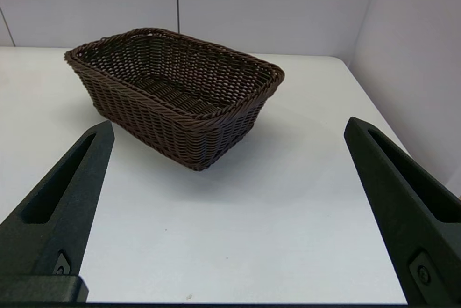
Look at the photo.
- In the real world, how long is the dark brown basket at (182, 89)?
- roughly 286 millimetres
